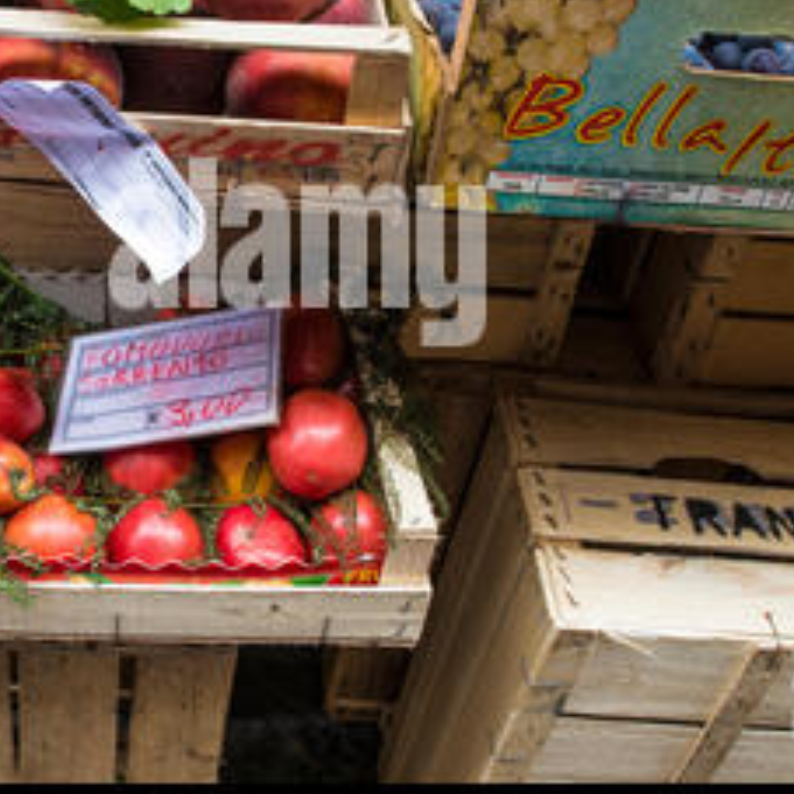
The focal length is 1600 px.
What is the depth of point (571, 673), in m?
0.978
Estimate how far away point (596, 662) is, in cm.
97.2
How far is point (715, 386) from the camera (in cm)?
113.7
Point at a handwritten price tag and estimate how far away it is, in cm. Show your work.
Location: (169, 383)
Opposite edges: (57, 410), (278, 355)
Span in the image = sqrt((278 - 57)**2 + (410 - 355)**2) = 228 px
Real span ~ 13.8 cm
Distance from the camera = focal length * real span / span in the image = 1600 * 13.8 / 228 = 96.8 cm
